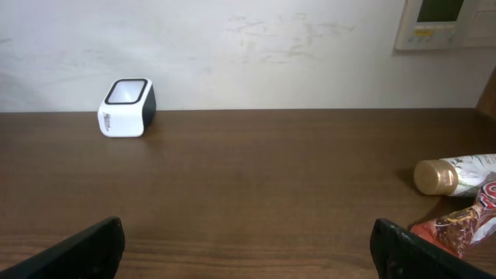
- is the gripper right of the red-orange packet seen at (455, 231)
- no
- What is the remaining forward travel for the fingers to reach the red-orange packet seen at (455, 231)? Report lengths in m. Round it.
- 0.13m more.
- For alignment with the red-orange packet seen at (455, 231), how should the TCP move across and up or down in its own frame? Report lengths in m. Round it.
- Shift 0.23m right and 0.13m down.
